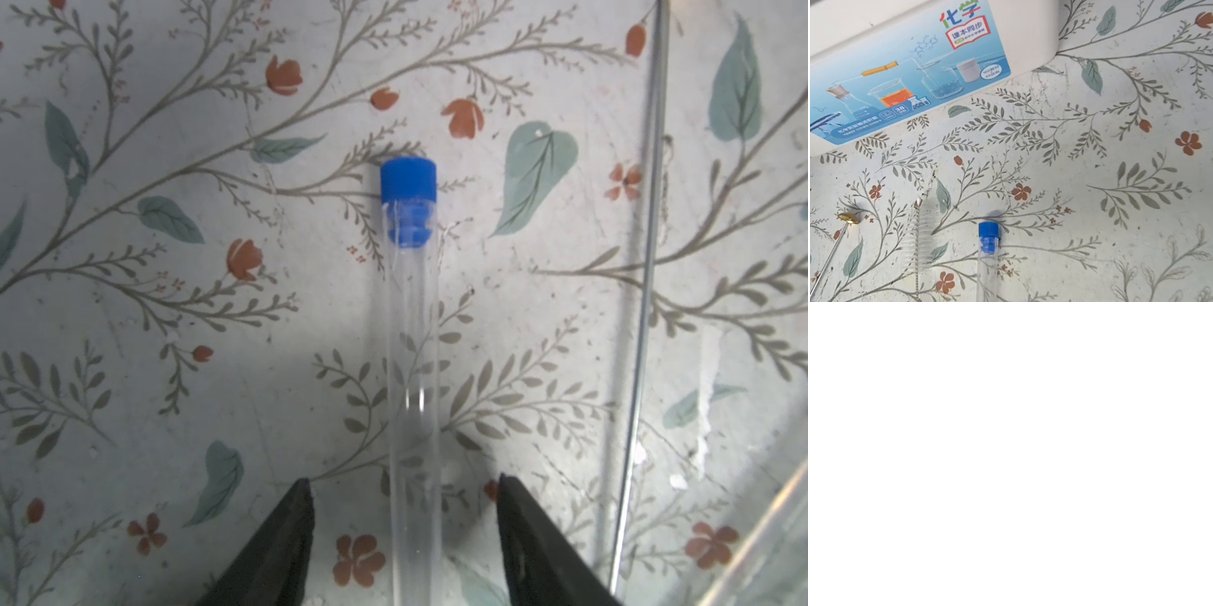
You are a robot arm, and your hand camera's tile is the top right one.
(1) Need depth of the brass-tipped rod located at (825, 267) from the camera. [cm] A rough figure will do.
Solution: 27
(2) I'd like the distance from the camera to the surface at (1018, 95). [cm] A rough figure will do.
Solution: 30
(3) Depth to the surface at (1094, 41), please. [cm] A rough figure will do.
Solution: 30
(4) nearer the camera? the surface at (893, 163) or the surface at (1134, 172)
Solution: surface at (1134, 172)
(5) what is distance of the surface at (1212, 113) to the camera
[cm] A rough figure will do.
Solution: 26
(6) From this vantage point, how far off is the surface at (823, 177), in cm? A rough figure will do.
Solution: 31
